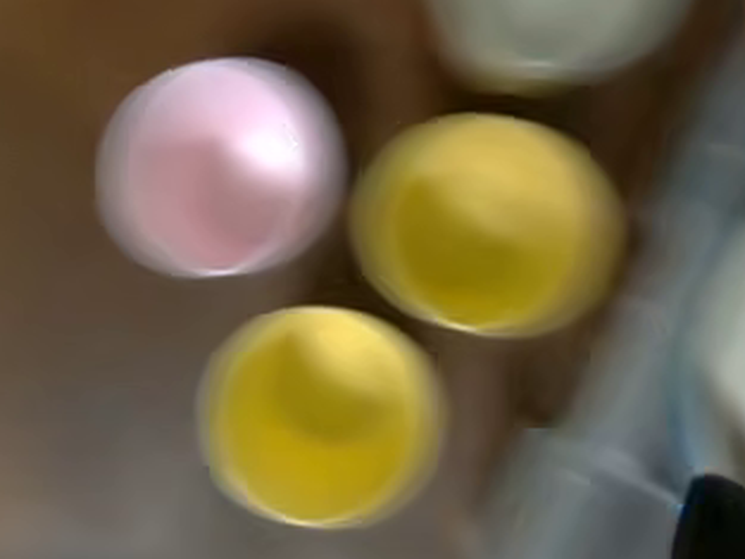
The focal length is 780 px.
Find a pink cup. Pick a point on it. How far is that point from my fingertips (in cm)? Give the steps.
Where the fingertips would meet: at (284, 522), depth ≈ 9.5 cm
Pink cup: at (220, 177), depth ≈ 29.6 cm
Ahead = object depth - fingertip depth = 29.6 - 9.5 = 20.1 cm
Right of the fingertips ≈ -2.6 cm
Down from the fingertips ≈ -6.1 cm
Straight-line distance = √(ahead² + right² + down²) = √(20.1² + (-2.6)² + (-6.1)²) = 21.2 cm
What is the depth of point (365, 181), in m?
0.358
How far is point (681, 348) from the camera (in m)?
0.336
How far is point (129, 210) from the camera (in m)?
0.282
